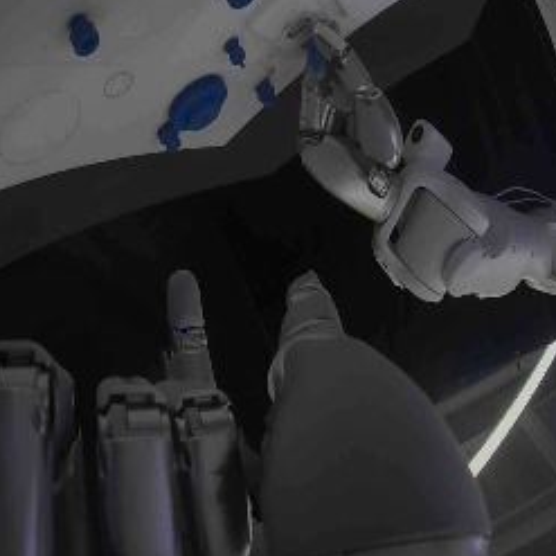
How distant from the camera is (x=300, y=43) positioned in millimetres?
287

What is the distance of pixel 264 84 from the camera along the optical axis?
336 mm

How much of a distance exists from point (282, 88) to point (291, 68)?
0.137ft

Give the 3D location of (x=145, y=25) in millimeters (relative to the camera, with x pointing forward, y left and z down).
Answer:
(147, 73, -121)

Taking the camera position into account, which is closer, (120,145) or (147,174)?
(120,145)

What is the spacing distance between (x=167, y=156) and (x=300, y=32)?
0.199m

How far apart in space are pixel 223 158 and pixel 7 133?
15.30 inches

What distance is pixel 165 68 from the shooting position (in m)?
0.215

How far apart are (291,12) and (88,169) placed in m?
0.219

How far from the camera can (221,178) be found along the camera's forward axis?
60.5 cm

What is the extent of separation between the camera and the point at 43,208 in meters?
0.249

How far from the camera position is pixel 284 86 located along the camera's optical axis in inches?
15.29

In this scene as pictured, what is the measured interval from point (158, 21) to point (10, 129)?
108 millimetres

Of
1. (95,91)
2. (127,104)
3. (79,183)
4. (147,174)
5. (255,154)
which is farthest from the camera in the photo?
(255,154)

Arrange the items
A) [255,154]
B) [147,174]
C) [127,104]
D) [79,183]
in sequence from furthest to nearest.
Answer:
1. [255,154]
2. [147,174]
3. [79,183]
4. [127,104]

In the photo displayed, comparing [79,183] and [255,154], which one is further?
[255,154]

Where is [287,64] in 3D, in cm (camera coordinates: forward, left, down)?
(33.4, -1.3, -20.4)

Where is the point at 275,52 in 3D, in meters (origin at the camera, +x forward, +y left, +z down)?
(0.295, 0.000, -0.192)

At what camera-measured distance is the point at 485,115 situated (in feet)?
3.607

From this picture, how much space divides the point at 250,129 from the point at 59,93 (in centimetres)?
33.3

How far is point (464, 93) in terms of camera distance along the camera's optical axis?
3.652 ft

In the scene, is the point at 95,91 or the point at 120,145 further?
the point at 120,145

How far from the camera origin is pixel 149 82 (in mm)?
217
